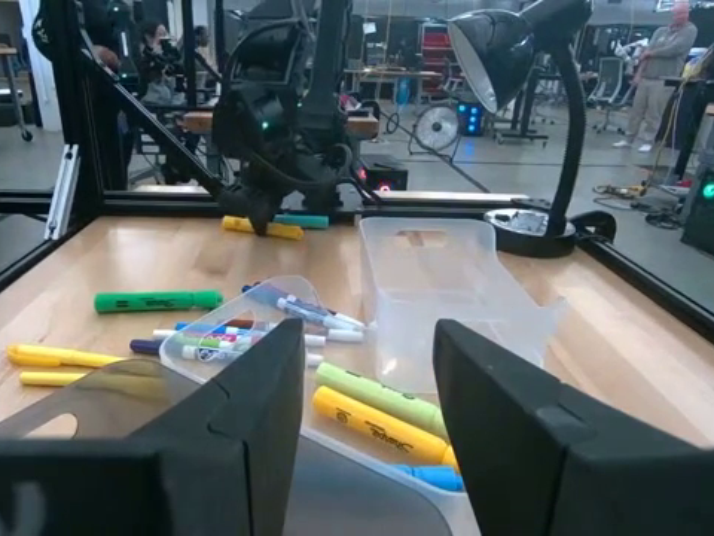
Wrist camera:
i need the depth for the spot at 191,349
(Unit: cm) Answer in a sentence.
That's 39.8 centimeters.
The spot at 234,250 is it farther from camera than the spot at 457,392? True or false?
true
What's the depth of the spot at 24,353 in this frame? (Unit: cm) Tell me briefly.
37.1 centimeters from the camera.
